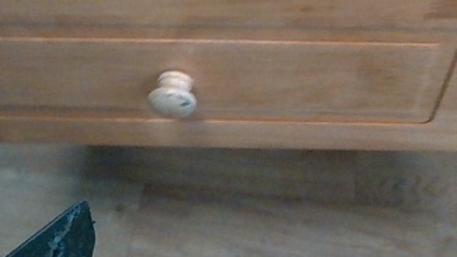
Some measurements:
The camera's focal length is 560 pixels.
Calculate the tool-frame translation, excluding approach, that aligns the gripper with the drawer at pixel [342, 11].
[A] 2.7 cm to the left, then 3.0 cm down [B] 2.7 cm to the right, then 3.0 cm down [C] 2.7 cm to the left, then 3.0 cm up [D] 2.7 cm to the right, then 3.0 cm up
B

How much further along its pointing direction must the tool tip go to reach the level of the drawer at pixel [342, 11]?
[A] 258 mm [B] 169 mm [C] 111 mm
B

